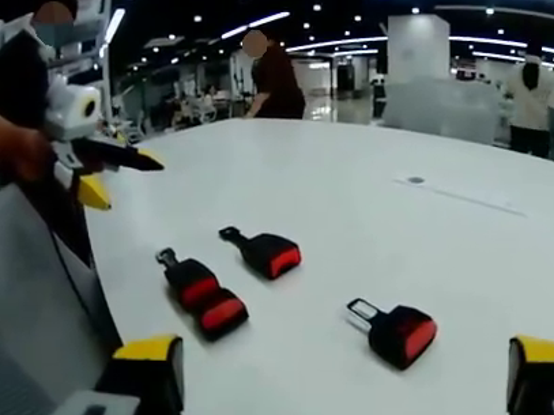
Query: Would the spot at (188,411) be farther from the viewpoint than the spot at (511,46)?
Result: Nope
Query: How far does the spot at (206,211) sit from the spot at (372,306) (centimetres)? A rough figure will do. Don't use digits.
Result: Thirty-seven centimetres
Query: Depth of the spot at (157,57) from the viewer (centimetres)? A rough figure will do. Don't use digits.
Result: Five hundred fifty-two centimetres
